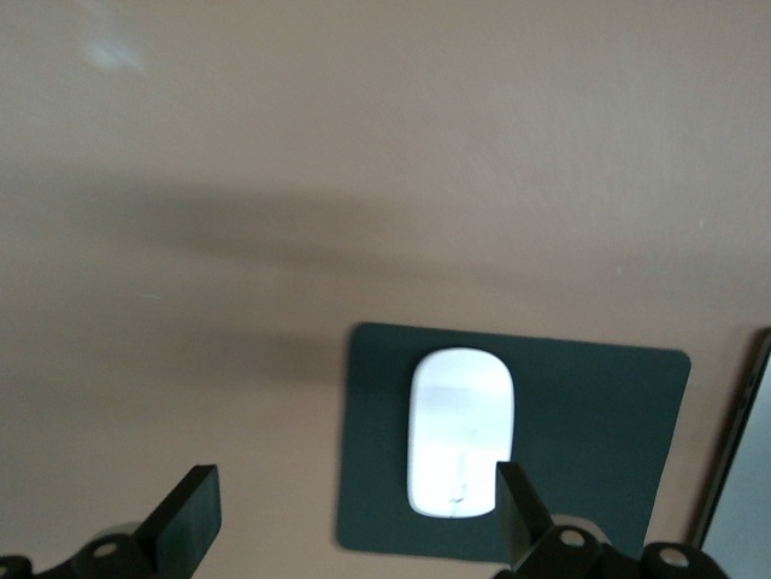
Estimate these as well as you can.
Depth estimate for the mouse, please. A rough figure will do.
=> 28 cm
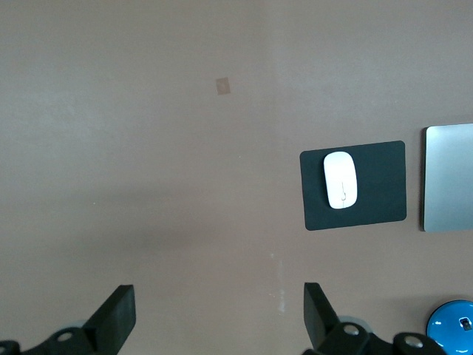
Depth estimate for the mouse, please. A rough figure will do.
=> 55 cm
